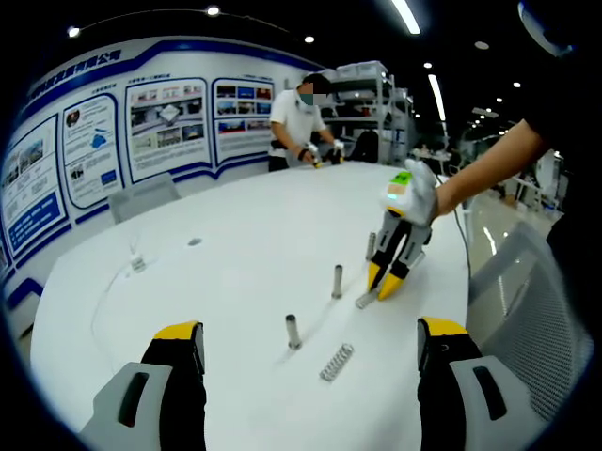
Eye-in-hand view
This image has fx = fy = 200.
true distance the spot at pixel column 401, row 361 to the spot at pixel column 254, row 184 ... 1.0 metres.
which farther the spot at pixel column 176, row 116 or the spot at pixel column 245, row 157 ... The spot at pixel column 245, row 157.
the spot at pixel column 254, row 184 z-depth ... 1.0 metres.
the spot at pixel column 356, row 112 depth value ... 2.1 metres.
